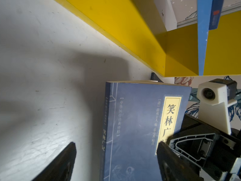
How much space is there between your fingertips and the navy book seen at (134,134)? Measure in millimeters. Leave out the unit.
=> 47
